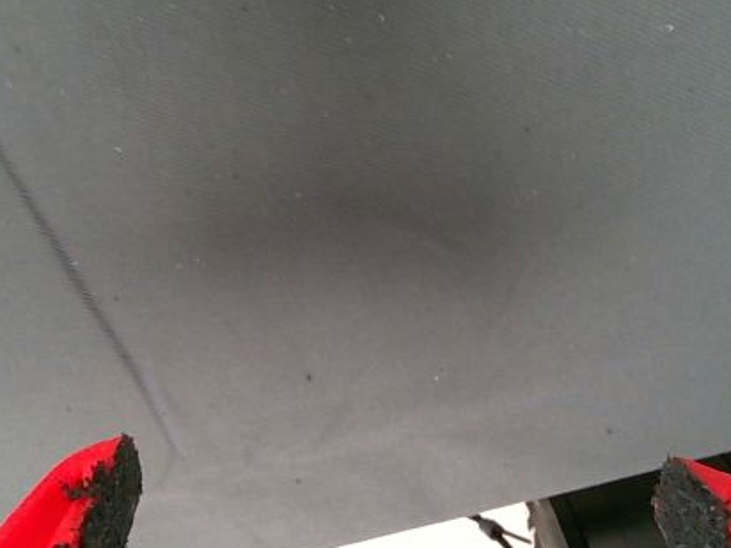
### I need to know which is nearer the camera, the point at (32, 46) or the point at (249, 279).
The point at (32, 46).

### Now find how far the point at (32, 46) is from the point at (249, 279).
0.074 m.

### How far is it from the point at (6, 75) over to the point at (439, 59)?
0.096 m.

